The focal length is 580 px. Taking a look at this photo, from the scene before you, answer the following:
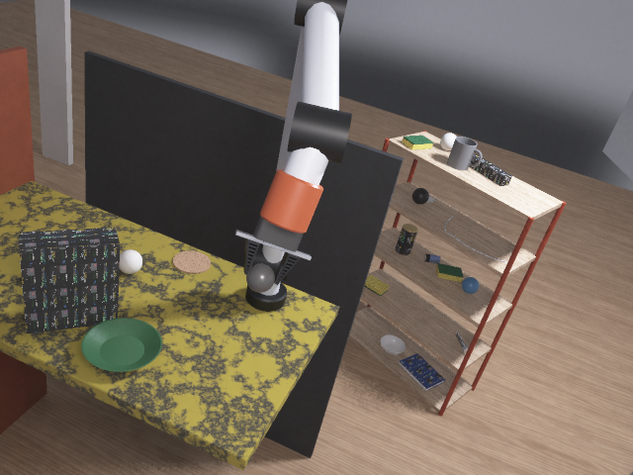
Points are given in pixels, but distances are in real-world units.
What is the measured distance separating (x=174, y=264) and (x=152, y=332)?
262mm

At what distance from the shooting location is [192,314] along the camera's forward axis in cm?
128.3

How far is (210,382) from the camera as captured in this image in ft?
3.70

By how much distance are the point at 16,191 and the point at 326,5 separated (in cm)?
106.3

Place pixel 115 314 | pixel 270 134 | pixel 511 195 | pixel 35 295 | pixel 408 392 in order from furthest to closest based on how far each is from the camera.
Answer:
pixel 408 392 → pixel 511 195 → pixel 270 134 → pixel 115 314 → pixel 35 295

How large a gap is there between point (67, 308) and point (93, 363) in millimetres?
137

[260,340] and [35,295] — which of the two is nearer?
[35,295]

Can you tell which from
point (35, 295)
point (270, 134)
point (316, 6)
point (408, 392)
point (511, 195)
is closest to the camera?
point (316, 6)

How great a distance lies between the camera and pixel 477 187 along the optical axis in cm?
199.3

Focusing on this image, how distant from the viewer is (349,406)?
2304 millimetres

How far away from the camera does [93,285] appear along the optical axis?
44.75 inches

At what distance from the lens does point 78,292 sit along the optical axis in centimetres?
113.2

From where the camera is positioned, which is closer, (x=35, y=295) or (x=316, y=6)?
(x=316, y=6)

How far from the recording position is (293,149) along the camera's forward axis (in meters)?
0.81

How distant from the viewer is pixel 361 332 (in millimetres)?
2673

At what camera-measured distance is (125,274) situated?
1.35m

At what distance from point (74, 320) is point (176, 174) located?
665mm

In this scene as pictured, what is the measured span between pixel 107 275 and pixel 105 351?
0.15 m

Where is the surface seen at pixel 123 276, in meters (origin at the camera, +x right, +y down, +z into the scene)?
(-0.450, 0.091, 1.343)

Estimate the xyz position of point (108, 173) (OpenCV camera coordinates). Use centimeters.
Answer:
(-65.5, -20.1, 181.8)

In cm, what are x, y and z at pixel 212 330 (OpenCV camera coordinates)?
(-22.6, 20.1, 125.3)

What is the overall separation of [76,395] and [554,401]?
1.99m

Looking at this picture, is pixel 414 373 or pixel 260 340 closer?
pixel 260 340
